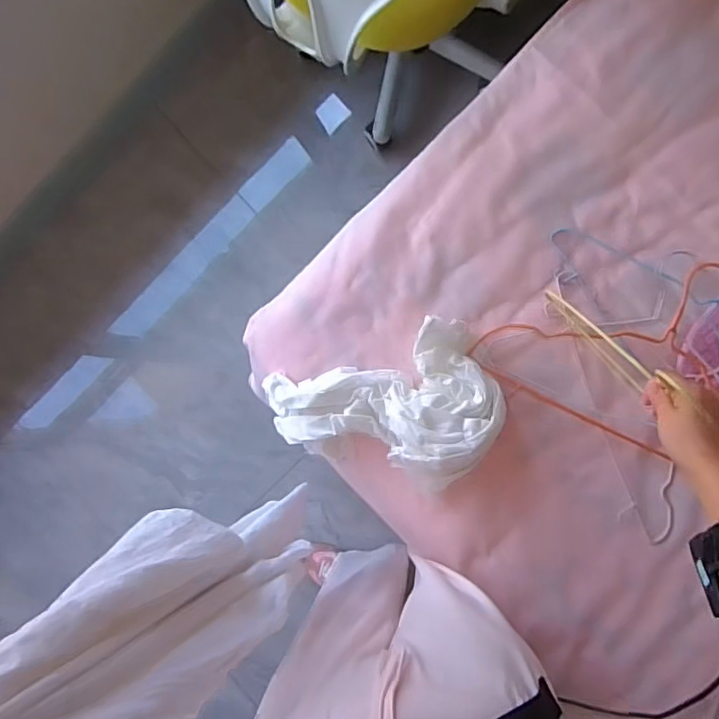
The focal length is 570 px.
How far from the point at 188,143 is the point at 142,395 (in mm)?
599

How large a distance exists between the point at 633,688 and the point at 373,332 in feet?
1.963

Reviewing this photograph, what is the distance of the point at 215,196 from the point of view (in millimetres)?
1494

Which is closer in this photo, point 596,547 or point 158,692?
point 158,692

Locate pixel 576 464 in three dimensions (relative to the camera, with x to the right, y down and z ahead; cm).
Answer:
(29.0, 14.1, 73.6)

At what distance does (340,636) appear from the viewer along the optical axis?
0.701m

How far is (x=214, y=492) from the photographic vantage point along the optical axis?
1326 mm

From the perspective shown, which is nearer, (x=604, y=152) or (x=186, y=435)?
(x=604, y=152)

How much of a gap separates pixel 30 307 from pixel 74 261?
15.3 centimetres

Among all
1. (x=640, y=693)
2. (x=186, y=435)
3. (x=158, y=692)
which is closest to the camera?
(x=158, y=692)

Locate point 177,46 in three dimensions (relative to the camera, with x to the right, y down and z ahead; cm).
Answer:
(-38.1, -66.0, 130.9)

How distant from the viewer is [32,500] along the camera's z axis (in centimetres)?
140.2

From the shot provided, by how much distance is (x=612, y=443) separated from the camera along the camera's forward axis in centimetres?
72.4

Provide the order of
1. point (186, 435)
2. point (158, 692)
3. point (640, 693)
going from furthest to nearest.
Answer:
point (186, 435) > point (640, 693) > point (158, 692)

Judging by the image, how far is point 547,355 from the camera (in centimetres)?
75.3

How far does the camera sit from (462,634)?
0.517 m

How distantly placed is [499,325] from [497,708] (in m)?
0.491

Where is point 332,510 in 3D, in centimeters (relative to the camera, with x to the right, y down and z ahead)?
(-5.6, 34.0, 126.2)

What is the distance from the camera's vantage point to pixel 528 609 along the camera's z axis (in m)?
0.743

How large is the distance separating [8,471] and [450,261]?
124.9 centimetres

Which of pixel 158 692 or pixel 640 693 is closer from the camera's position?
pixel 158 692

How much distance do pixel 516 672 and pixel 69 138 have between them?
140.1cm

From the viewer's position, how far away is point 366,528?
120.9 cm
